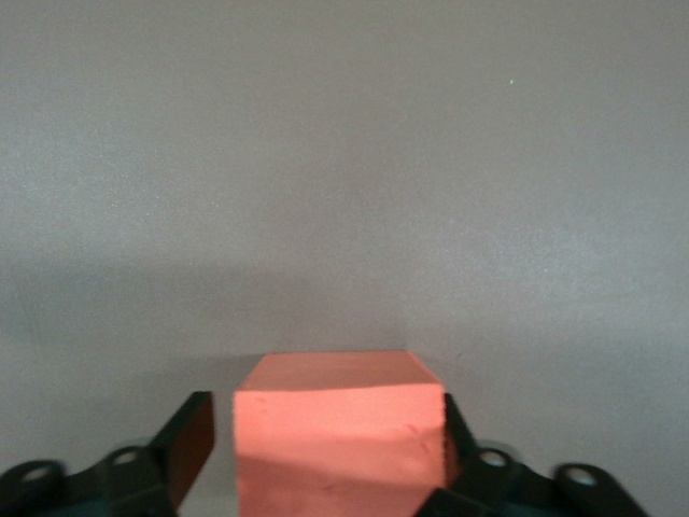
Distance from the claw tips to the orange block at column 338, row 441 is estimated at 5 centimetres.
